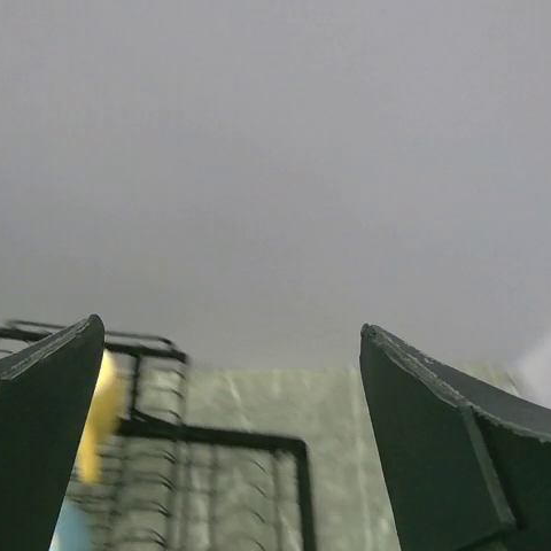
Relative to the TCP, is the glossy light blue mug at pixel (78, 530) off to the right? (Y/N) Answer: N
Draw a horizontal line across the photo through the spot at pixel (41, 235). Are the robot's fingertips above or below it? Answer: below
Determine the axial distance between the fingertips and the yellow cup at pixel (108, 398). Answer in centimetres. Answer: around 8.6 cm
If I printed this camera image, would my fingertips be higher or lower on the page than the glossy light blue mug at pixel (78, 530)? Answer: higher
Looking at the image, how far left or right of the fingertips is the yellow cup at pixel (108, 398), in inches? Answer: left by 4.7 in
